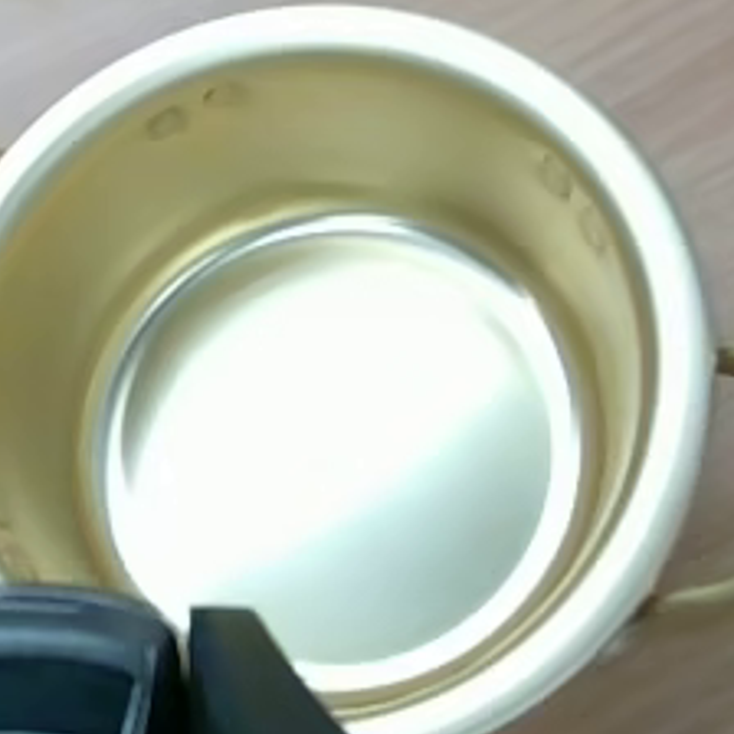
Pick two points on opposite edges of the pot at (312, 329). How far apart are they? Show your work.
True size ≈ 16.0 cm
Edge pixels: (204, 26), (500, 722)
Size in pixels = √((500 - 204)² + (722 - 26)²) = 756 px
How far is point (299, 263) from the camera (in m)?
0.330
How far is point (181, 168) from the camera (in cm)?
31.1
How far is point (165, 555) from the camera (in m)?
0.308
